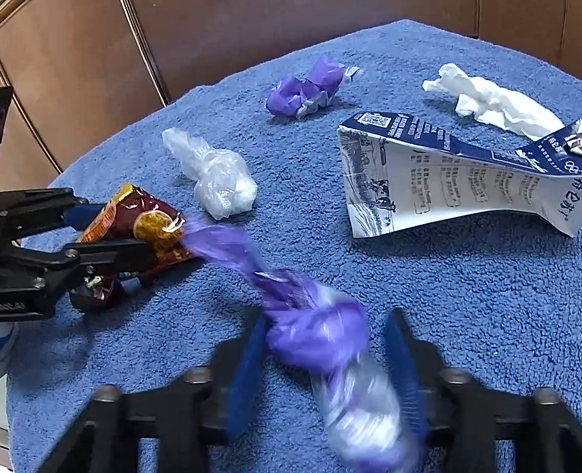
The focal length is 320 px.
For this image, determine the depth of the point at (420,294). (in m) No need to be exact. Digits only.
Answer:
0.13
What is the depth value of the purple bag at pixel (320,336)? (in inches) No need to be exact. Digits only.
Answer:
4
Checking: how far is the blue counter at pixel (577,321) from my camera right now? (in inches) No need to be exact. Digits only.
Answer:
4
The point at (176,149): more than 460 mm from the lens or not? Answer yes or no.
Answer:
No
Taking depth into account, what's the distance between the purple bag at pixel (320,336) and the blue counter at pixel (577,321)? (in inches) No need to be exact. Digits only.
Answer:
5
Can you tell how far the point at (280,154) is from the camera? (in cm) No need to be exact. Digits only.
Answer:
22
